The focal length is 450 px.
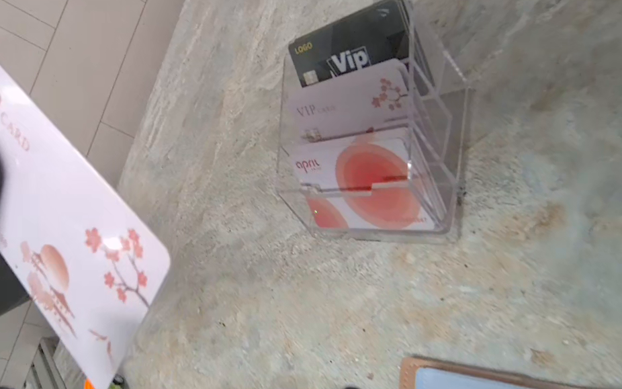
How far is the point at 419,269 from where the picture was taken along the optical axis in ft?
1.013

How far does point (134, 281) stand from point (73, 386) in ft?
1.884

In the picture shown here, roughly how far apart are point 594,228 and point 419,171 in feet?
0.247

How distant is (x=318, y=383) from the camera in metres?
0.329

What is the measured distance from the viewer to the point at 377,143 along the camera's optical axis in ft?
0.951

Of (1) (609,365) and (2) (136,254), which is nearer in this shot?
(2) (136,254)

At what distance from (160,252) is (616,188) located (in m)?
0.232

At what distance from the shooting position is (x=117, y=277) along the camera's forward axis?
10.7 centimetres

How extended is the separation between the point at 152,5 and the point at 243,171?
1.455 feet

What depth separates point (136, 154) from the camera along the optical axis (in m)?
0.658

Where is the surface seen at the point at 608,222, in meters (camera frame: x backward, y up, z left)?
(-0.258, -0.010, -0.127)

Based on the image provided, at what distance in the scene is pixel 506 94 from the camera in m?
0.307

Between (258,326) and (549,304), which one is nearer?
(549,304)

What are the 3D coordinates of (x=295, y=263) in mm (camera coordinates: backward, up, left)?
(-373, -50, 16)

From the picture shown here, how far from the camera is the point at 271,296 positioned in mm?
380

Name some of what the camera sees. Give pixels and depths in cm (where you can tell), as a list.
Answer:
- clear plastic box [383,140]
- pale pink credit card [61,224]: 11.2 cm

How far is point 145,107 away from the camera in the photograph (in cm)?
75.0

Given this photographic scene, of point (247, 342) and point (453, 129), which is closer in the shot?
point (453, 129)
